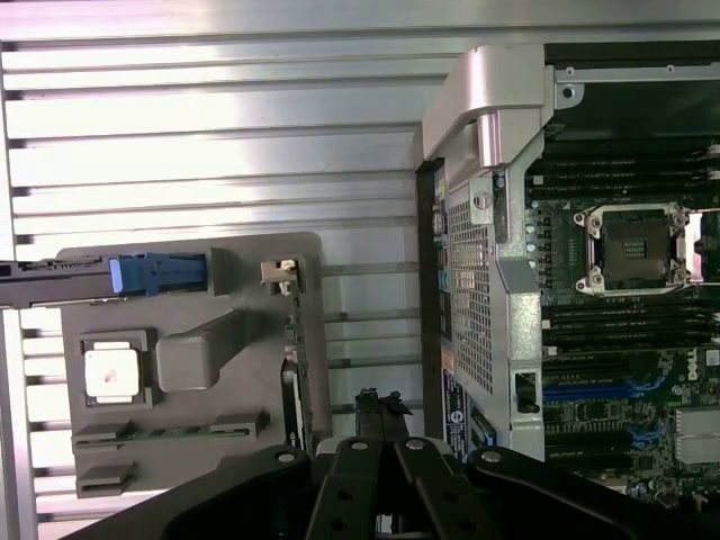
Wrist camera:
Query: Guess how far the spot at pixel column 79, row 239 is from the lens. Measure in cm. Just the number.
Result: 37.4
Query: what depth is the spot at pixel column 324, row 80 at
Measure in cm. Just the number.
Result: 37.4
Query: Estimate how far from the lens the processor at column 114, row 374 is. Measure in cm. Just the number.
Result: 35.4
